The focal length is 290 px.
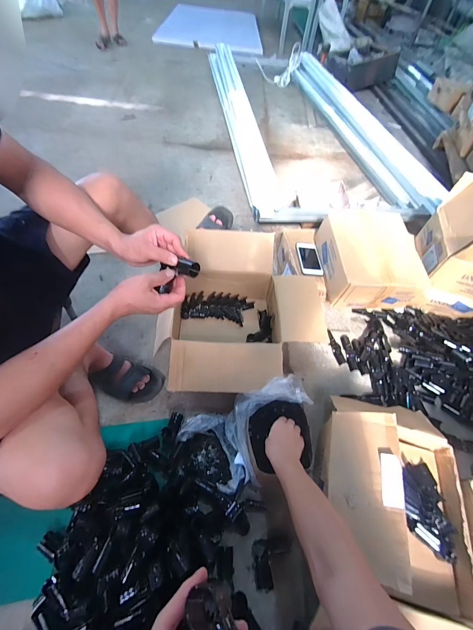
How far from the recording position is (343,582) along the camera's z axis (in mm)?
363

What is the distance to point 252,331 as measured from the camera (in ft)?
3.238

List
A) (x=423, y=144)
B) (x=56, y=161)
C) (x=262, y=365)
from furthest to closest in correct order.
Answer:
(x=423, y=144), (x=56, y=161), (x=262, y=365)

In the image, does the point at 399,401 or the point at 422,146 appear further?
the point at 422,146

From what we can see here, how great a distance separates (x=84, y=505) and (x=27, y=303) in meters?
0.457

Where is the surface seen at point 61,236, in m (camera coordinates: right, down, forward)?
(-0.395, -0.176, 0.664)

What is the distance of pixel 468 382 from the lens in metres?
0.885

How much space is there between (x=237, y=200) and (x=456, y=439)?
128.3 cm

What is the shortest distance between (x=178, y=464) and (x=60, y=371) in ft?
1.346

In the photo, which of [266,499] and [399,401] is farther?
[399,401]

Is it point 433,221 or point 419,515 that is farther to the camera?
point 433,221

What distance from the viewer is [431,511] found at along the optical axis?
0.617m

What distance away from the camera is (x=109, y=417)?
786mm

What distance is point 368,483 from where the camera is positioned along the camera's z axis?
590mm

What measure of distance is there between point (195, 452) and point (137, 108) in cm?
234.5

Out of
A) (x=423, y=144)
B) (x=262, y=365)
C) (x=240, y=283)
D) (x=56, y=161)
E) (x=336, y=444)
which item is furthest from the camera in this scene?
(x=423, y=144)

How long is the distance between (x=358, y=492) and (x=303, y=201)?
3.626ft

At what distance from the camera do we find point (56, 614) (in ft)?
1.653

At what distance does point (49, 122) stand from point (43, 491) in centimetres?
195.1

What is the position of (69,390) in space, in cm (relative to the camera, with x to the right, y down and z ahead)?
(-31.9, 14.5, 56.3)

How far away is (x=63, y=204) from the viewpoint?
1.926ft

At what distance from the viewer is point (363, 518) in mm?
557

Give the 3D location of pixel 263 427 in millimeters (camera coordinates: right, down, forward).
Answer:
(69, 290, 757)
